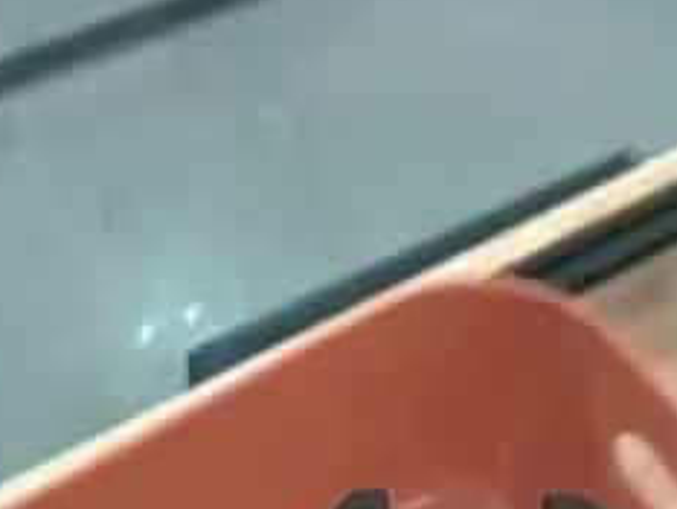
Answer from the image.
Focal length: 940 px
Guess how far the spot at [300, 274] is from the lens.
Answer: 1.40 m or so.
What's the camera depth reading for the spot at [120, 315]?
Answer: About 1.36 m from the camera.
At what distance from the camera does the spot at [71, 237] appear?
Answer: Around 1.45 m.
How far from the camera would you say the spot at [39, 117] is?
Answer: Approximately 1.58 m.
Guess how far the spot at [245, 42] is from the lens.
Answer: Roughly 1.66 m from the viewpoint.
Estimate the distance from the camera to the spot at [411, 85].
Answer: Approximately 1.60 m.
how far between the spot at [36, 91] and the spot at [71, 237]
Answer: About 0.31 m.
